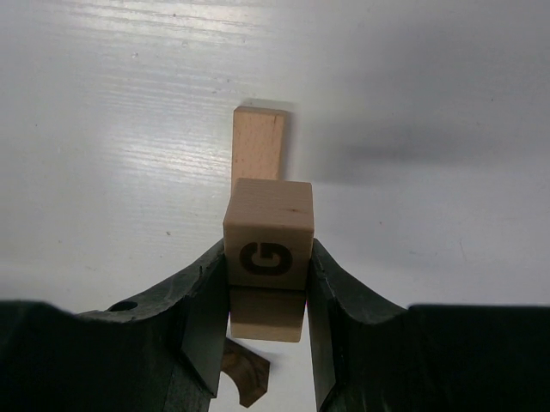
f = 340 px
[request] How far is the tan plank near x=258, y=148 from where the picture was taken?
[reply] 20.2 cm.
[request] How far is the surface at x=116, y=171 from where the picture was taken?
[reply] 23.0 cm.
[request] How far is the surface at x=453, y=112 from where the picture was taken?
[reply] 20.1 cm.
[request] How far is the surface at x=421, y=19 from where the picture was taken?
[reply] 18.1 cm.
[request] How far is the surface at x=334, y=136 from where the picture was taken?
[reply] 21.1 cm.
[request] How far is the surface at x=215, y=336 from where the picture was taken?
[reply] 10.9 cm.
